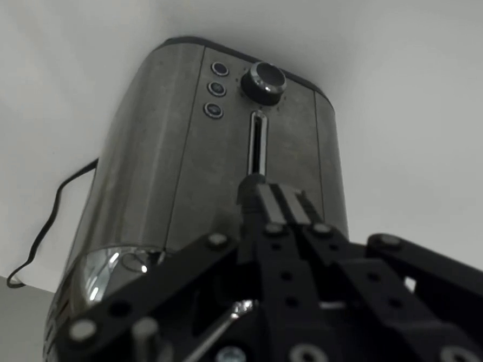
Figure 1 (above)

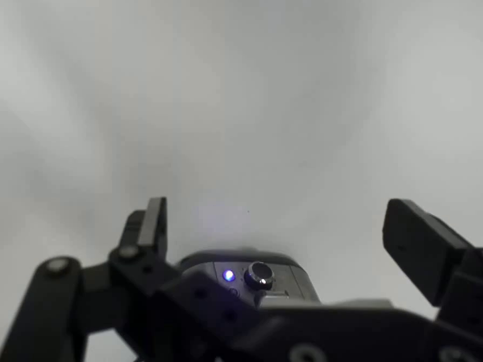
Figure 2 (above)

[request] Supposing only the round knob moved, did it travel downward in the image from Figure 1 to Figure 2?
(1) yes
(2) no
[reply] 1
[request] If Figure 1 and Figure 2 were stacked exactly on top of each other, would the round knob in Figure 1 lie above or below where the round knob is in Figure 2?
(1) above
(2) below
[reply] 1
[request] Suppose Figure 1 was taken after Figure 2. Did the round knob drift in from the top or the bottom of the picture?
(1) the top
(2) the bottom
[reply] 2
